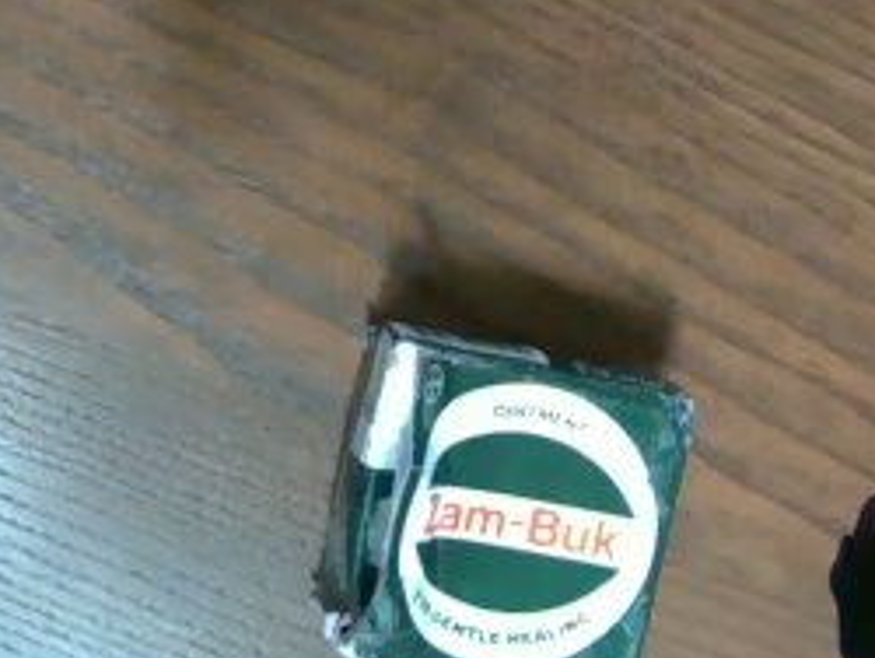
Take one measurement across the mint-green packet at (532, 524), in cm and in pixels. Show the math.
Real size ~ 6.5 cm
Edge pixels: (336, 484), (662, 551)
Size in the image = sqrt((662 - 336)**2 + (551 - 484)**2) = 333 px
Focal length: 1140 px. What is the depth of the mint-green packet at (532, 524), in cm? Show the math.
Depth = focal length * real size / size in the image = 1140 * 6.5 / 333 = 22.3 cm
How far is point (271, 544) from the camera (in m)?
0.242
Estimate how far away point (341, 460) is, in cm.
24.2
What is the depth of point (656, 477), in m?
0.222
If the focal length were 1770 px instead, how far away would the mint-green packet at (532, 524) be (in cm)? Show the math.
Depth = focal length * real size / size in the image = 1770 * 6.5 / 333 = 34.5 cm
